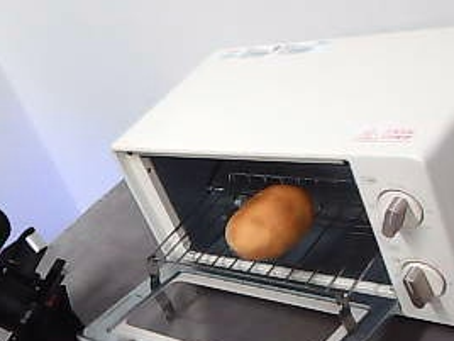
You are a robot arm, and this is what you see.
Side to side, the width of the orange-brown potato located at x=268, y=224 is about 0.06 meters.
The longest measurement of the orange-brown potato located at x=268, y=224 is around 0.09 meters.
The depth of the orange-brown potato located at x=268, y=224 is 0.71 meters.
